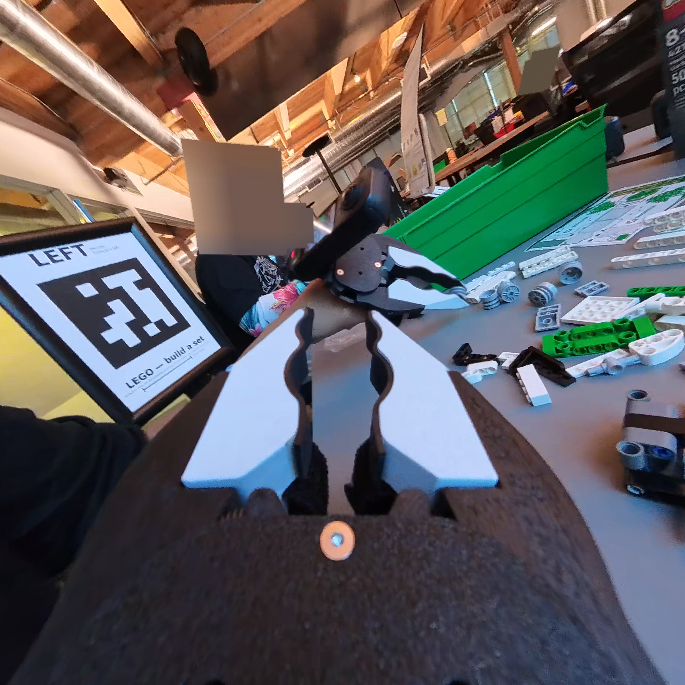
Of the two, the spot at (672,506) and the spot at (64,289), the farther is the spot at (64,289).
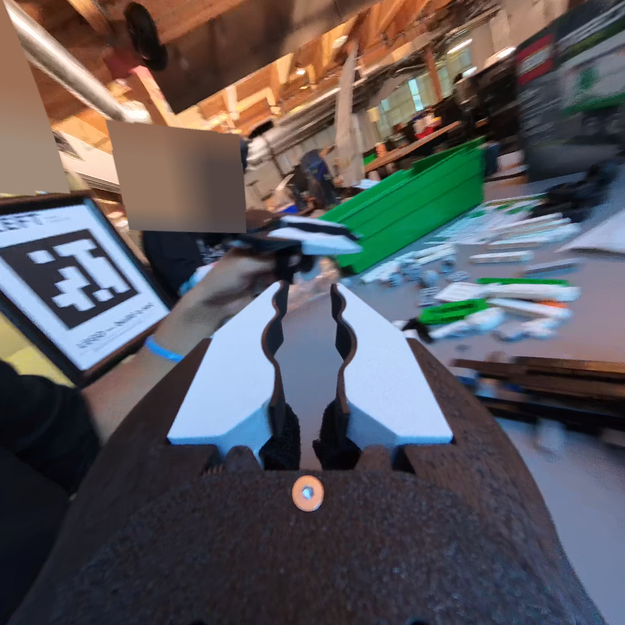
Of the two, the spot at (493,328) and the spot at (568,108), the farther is the spot at (568,108).
